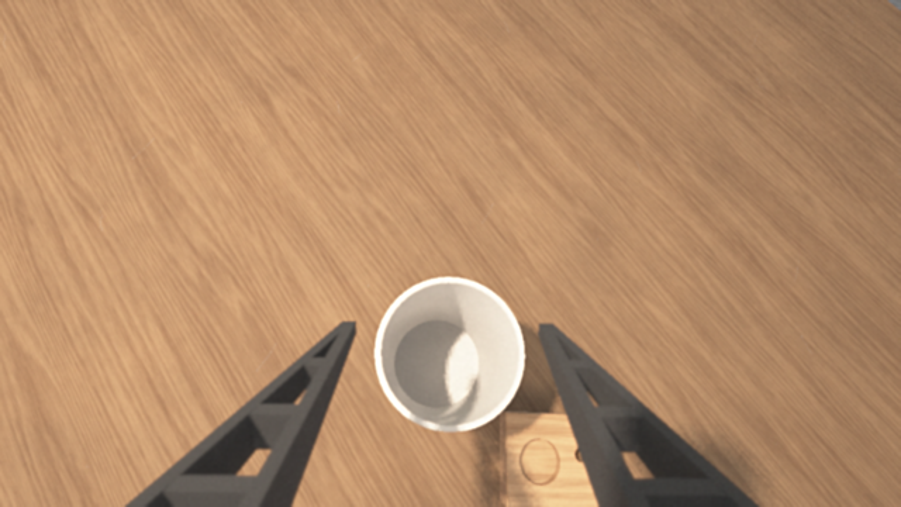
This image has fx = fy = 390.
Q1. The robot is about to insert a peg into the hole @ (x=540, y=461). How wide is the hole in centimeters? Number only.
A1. 2.3

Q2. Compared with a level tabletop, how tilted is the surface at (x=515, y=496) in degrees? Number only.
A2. 1

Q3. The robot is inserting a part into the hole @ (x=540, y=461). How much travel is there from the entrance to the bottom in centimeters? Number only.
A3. 0.6

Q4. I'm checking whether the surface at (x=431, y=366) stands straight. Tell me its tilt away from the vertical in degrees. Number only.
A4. 90

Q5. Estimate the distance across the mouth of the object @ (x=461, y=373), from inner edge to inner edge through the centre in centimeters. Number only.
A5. 6.2

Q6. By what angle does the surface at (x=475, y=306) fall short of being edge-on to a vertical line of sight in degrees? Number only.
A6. 4

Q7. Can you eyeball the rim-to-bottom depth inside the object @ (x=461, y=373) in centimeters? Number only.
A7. 7.2

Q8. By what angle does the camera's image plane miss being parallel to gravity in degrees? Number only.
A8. 69

